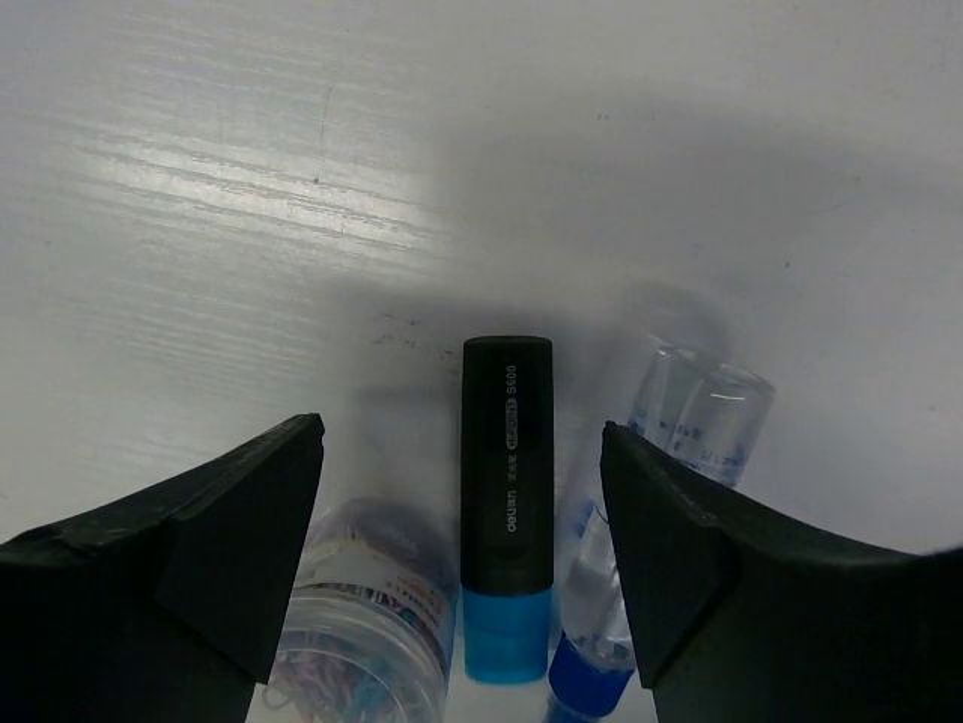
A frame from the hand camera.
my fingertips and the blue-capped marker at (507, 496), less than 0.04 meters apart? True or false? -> true
